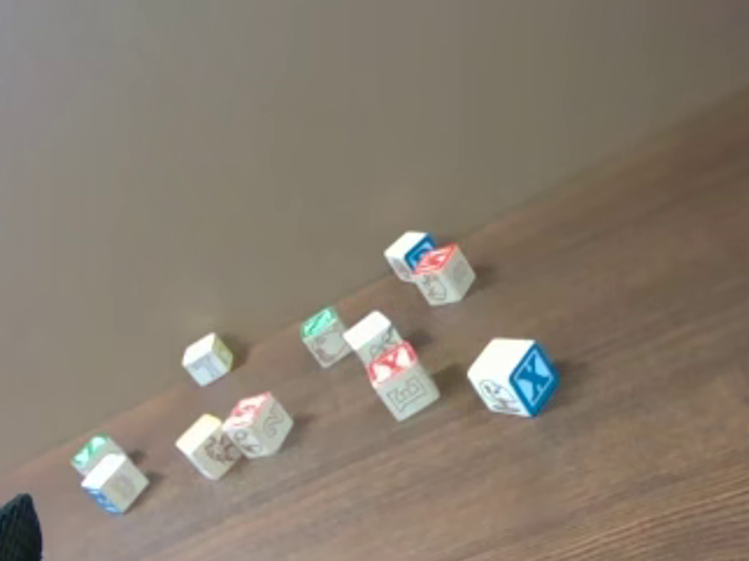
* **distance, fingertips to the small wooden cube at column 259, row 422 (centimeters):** 43.9
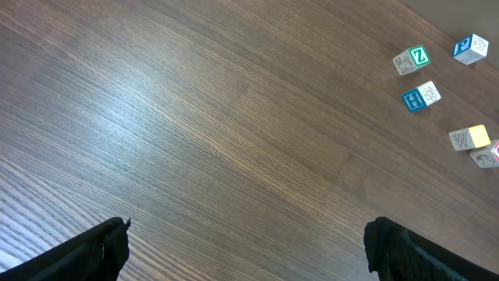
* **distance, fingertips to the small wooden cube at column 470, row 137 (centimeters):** 41.5
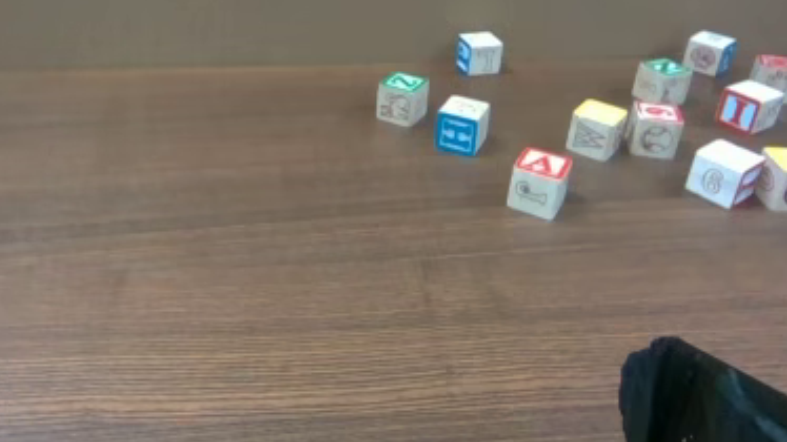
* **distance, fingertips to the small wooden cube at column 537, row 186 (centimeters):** 35.5
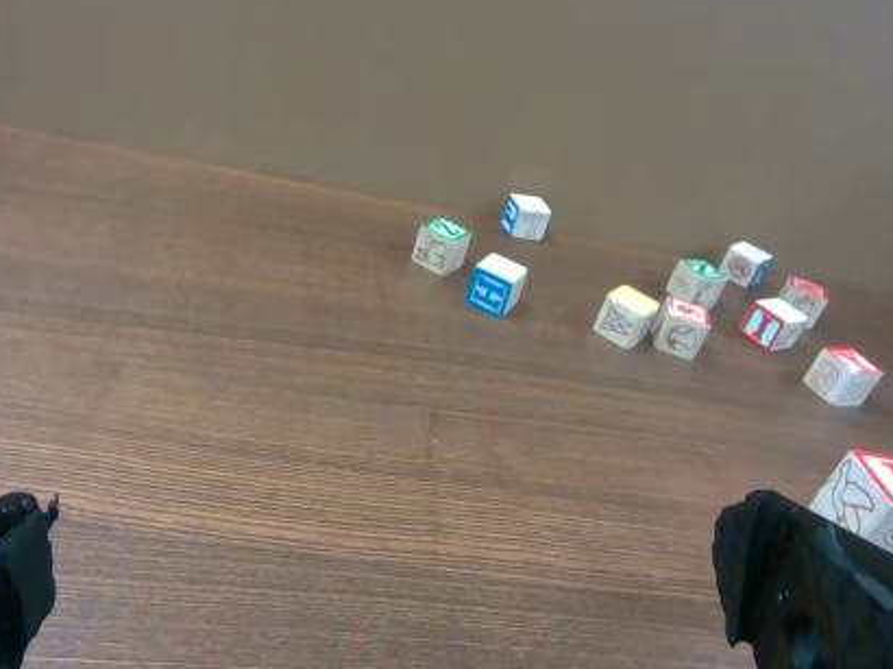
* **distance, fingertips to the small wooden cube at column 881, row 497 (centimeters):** 26.8
